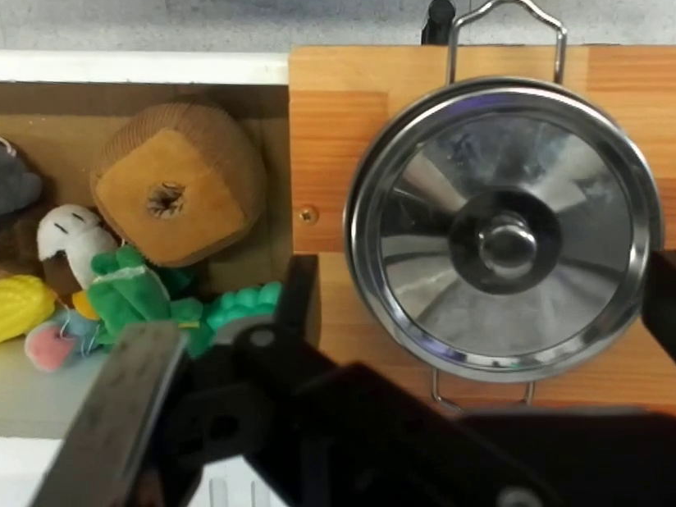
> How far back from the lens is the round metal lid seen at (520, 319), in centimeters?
21.1
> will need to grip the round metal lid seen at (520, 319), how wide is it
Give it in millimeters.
103
